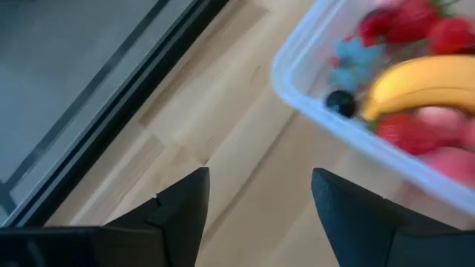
Which side of the pink berry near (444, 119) do I nudge, right or left, so it ends up closer to the middle of the image? Answer: Right.
To get the pink berry closer to the gripper, should someone slide it left or right in the camera image? Answer: Left.
